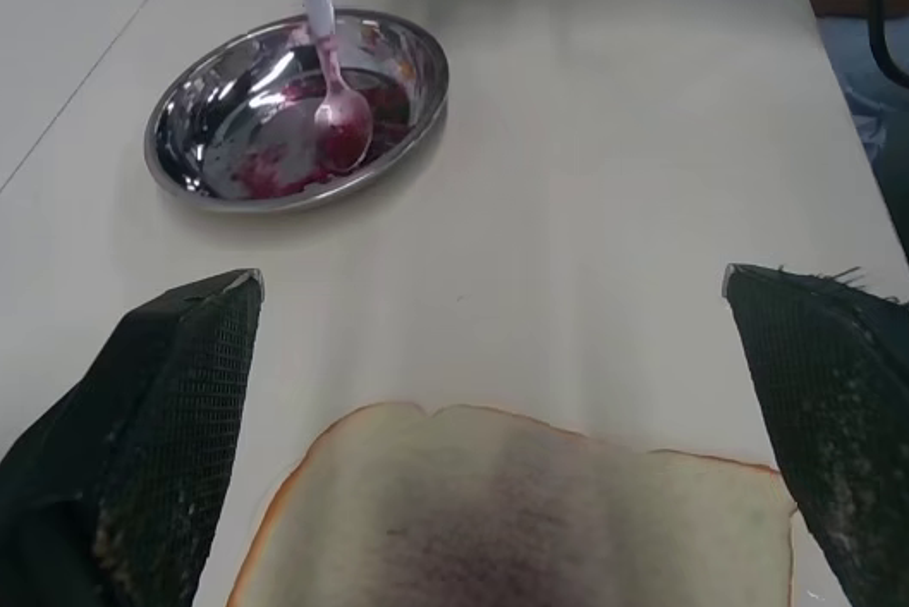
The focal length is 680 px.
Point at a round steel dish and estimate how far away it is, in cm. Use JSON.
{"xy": [243, 105], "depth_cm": 33.6}
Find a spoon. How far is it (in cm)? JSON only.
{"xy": [342, 119], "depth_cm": 31.8}
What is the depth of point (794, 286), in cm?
8.6
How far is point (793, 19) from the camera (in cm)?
31.9
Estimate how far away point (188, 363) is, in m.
0.073
